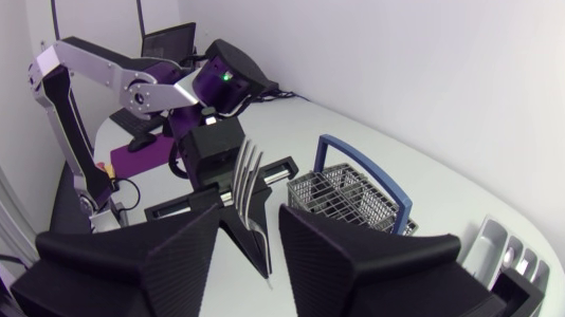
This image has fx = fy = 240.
1. Give the 3D distance separating pixel [422, 107] and pixel [121, 118].
1345 mm
2. How far back from the lens is pixel [422, 107]?
695 mm
3. What distance separates pixel [372, 13] from pixel [175, 228]?
885 mm
4. Which sits further from the lens, pixel [400, 29] or pixel [231, 153]?
pixel [400, 29]
5. Compare the depth of pixel [372, 13] and pixel [175, 228]. Which is farther?
pixel [372, 13]
6. Give me the depth of pixel [434, 77].
618 mm
7. the depth at pixel [121, 118]?
1029 mm
